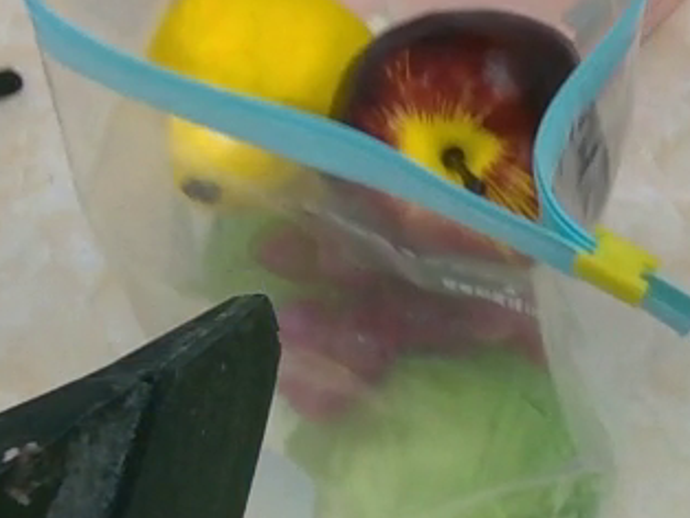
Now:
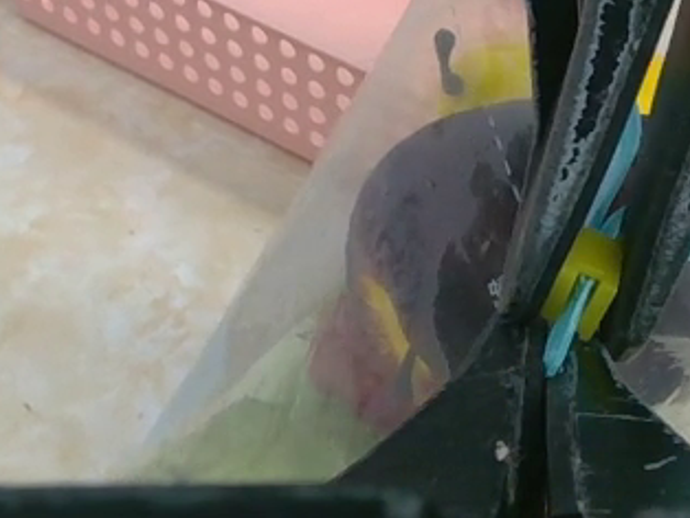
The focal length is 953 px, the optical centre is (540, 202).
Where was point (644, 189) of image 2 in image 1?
moved
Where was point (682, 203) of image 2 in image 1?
moved
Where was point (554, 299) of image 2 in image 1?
moved
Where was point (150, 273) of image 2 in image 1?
hidden
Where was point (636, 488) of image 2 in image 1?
on the gripper
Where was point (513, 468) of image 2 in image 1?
on the gripper
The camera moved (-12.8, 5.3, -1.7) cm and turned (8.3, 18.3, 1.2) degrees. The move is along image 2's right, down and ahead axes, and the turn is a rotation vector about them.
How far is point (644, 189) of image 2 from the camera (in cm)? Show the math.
In image 1: it moved, so can't triangulate
Depth by eye: about 11.9 cm
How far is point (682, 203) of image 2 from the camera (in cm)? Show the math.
In image 1: it moved, so can't triangulate
Depth by eye: about 11.5 cm
